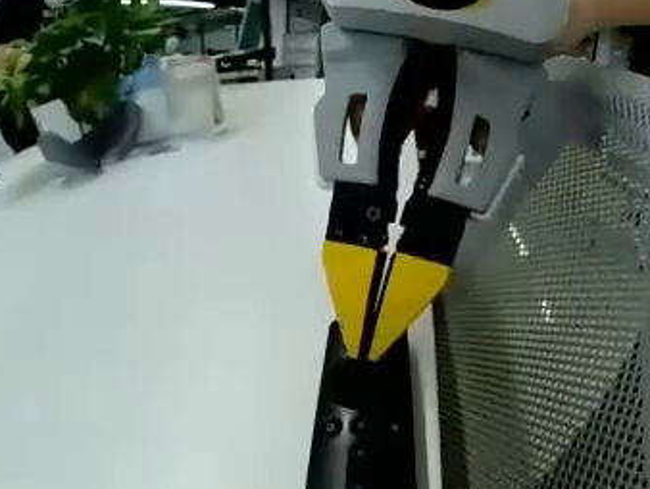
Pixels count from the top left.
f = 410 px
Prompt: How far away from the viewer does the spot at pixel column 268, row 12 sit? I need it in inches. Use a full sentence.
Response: In this image, the depth of the spot at pixel column 268, row 12 is roughly 65 inches.

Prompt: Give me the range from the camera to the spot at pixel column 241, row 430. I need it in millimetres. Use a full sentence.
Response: From the lens, the spot at pixel column 241, row 430 is about 151 millimetres away.

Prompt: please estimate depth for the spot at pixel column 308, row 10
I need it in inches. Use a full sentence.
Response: The spot at pixel column 308, row 10 has a depth from the camera of 194 inches.

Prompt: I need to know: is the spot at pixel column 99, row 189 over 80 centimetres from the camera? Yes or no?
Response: No.

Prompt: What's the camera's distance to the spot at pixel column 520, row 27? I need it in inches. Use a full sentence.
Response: The spot at pixel column 520, row 27 sits 4 inches from the camera.

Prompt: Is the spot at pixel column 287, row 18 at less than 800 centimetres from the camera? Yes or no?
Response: Yes.

